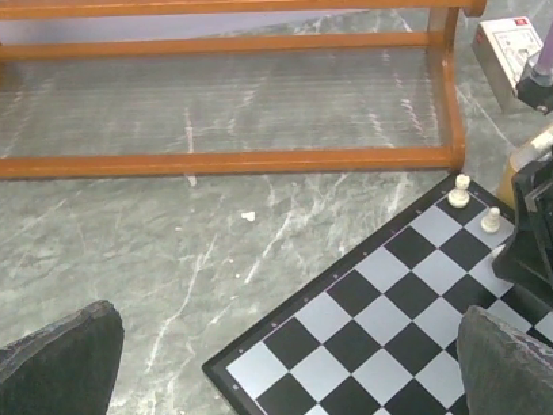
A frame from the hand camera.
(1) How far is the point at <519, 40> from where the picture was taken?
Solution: approx. 59.2 centimeters
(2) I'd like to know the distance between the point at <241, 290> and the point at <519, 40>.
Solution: approx. 38.3 centimeters
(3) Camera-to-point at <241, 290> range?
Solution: approx. 47.9 centimeters
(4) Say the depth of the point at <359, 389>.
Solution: approx. 40.3 centimeters
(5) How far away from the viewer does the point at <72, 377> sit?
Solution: approx. 11.9 centimeters
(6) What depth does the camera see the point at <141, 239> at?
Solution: approx. 52.0 centimeters
